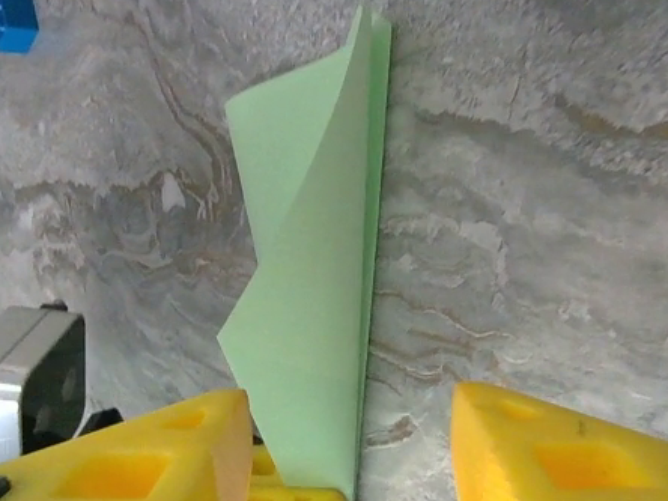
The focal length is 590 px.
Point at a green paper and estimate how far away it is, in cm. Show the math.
Pixel: (307, 130)
Edges: (280, 472), (309, 65)
Size in the image = √((309 - 280)² + (472 - 65)²) = 408 px
Physical size ≈ 13.4 cm
Depth = focal length · physical size / size in the image = 590 · 13.4 / 408 = 19.4 cm
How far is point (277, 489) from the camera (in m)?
0.191
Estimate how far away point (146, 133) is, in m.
0.285
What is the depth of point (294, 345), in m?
0.176
